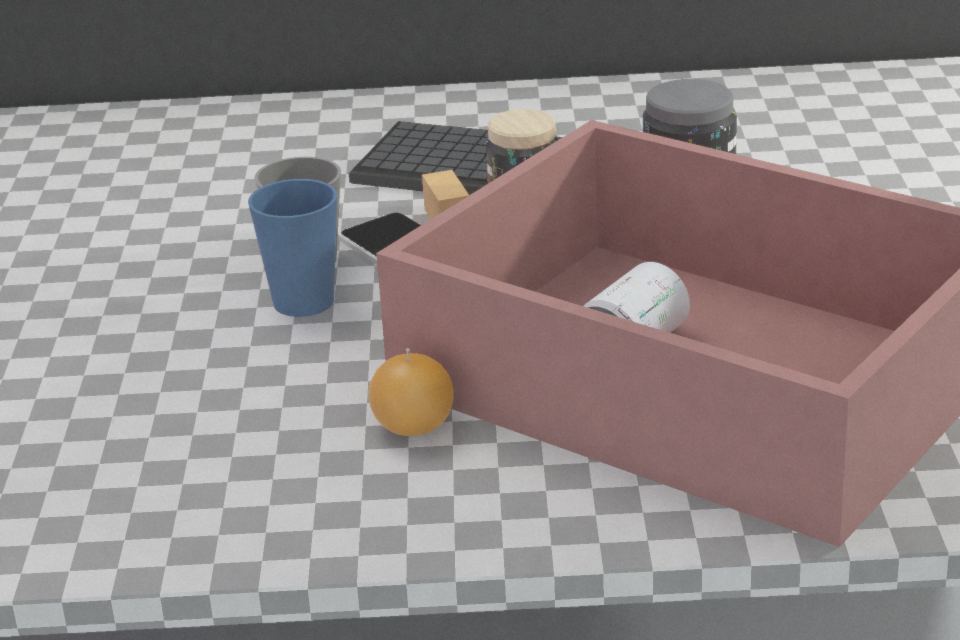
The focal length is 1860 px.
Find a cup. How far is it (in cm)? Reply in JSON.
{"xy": [297, 243], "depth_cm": 155.4}
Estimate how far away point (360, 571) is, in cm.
127.8
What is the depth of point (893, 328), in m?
1.523
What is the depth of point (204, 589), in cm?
126.8
